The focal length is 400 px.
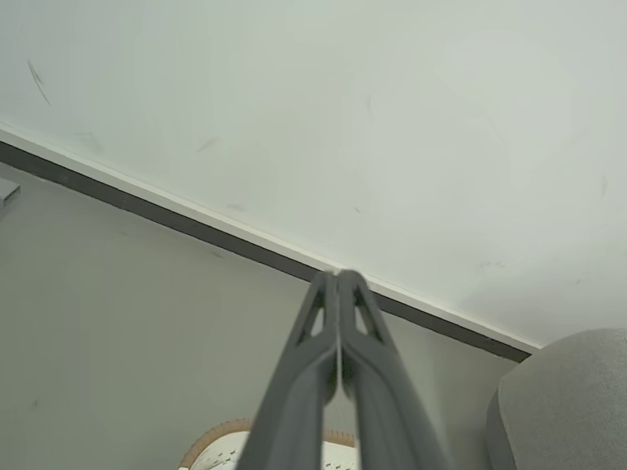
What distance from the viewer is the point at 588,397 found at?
0.500 meters

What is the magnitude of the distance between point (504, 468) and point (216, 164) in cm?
67.0

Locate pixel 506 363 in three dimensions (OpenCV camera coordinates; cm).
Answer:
(45.6, 30.2, 90.3)

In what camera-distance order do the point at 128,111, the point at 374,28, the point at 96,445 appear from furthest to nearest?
1. the point at 128,111
2. the point at 374,28
3. the point at 96,445

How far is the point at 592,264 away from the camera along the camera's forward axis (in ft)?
2.443

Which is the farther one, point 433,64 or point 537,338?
point 537,338

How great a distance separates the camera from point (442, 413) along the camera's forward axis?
0.712m

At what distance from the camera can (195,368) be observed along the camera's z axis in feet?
1.917

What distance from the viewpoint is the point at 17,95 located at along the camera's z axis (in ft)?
2.078

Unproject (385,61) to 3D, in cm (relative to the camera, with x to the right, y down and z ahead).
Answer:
(10.3, -24.5, 56.6)

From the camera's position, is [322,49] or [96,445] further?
[322,49]

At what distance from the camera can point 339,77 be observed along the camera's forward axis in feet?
1.916

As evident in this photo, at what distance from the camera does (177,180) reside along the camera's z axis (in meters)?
0.705

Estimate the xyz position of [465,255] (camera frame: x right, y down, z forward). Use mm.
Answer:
(295, 40, 757)

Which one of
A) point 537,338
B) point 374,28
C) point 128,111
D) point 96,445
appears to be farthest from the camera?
point 537,338

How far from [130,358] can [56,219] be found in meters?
0.284

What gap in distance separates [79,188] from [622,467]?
2.951 ft

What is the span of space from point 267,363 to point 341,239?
0.264 metres

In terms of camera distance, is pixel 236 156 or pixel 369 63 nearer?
pixel 369 63

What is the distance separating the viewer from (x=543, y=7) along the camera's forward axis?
510 millimetres

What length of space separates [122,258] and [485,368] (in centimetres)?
76.7

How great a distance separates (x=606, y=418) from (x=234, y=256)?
2.099ft

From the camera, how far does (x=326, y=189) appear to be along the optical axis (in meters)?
0.693
